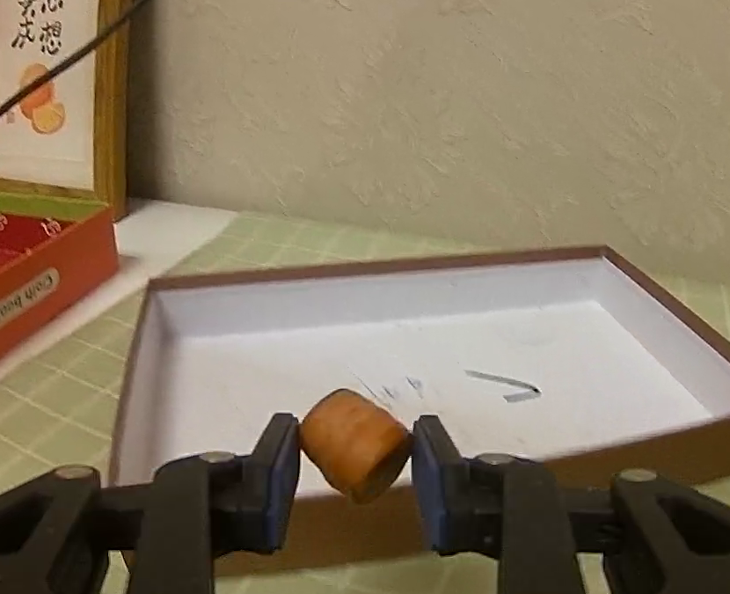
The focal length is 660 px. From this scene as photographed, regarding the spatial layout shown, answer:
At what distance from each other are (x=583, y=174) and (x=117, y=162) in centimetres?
45.0

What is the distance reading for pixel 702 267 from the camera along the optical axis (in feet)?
1.752

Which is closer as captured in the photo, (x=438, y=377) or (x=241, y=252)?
(x=438, y=377)

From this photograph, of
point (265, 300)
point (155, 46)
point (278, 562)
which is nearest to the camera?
point (278, 562)

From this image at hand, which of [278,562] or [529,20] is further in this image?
[529,20]

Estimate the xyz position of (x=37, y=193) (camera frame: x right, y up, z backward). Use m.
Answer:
(-0.372, 0.116, -0.673)

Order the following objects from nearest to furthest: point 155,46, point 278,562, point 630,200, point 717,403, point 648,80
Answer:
point 278,562
point 717,403
point 648,80
point 630,200
point 155,46

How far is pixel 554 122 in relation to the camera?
53.4 cm

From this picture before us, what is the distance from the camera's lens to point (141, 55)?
649mm

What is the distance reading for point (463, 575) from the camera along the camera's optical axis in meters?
0.259

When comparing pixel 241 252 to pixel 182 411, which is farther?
pixel 241 252

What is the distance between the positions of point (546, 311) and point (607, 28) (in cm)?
24.2

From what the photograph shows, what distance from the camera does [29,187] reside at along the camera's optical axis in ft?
2.214

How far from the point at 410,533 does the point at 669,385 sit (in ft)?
0.709

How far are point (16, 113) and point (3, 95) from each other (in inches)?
1.30

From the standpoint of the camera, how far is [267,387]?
385 mm

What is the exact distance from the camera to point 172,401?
369 millimetres

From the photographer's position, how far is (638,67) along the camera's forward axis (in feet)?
1.604

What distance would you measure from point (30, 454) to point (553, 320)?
35.4 centimetres

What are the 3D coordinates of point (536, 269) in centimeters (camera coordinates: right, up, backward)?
(12.4, 1.9, -46.2)

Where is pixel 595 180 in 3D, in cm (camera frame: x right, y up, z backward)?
(20.2, 10.0, -54.2)

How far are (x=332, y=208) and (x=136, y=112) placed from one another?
0.255 m

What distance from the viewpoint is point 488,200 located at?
0.584 meters
